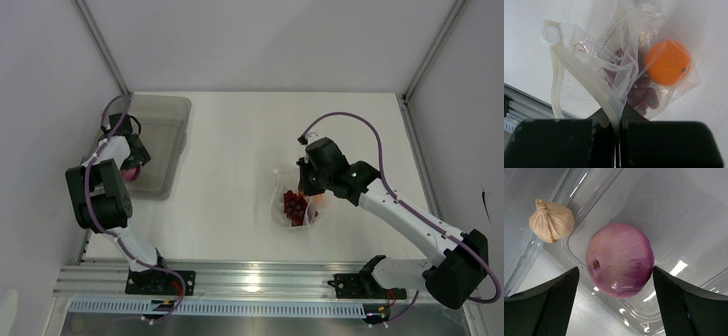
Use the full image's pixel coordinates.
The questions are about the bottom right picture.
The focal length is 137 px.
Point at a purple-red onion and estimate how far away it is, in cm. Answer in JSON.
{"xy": [619, 260], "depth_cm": 11.6}
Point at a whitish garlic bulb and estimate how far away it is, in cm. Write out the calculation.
Location: (551, 220)
Edge pixels: (545, 241), (558, 203)
Size in pixels = sqrt((558 - 545)^2 + (241 - 203)^2) = 40 px
Real size: about 4.5 cm
Distance = focal length * real size / size in pixels = 137 * 4.5 / 40 = 15.4 cm
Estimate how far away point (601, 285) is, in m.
0.129
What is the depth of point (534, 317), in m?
0.070
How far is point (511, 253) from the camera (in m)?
0.212
